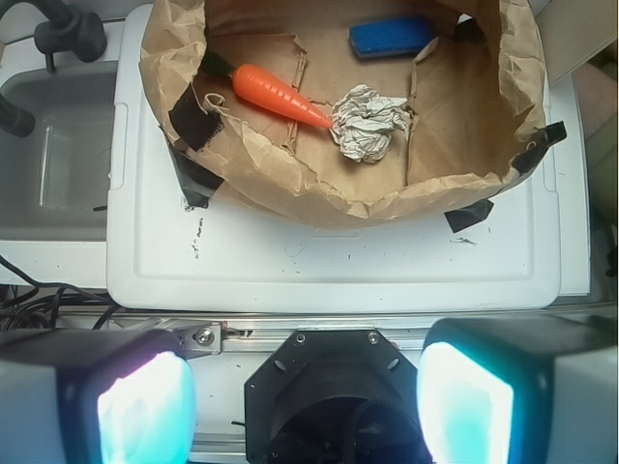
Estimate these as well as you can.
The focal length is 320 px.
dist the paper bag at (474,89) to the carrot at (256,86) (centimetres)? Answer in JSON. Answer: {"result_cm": 19.6}
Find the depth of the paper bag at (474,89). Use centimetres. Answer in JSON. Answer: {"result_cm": 27.8}
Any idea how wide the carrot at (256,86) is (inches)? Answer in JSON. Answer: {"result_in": 0.9}
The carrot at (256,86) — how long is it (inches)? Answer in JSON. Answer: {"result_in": 3.8}
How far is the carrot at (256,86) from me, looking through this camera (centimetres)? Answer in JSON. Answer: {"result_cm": 26.9}
